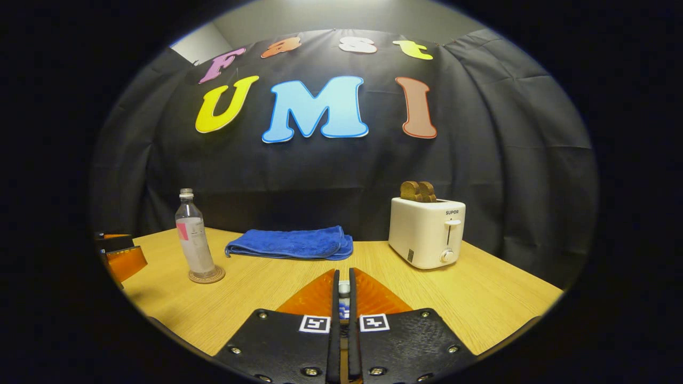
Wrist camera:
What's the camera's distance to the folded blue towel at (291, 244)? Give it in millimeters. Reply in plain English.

The depth of the folded blue towel at (291, 244) is 434 mm.

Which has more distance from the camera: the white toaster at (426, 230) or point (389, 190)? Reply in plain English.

Of point (389, 190) and the white toaster at (426, 230), the one sitting further away is point (389, 190).

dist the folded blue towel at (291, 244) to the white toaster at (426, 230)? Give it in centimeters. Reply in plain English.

The Euclidean distance from the folded blue towel at (291, 244) to the white toaster at (426, 230) measures 34.1 cm.

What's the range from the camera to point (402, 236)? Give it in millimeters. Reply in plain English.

Seen from the camera, point (402, 236) lies at a depth of 409 mm.

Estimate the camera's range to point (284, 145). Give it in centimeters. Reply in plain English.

In this image, the depth of point (284, 145) is roughly 51.6 cm.

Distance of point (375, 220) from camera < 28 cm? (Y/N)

N

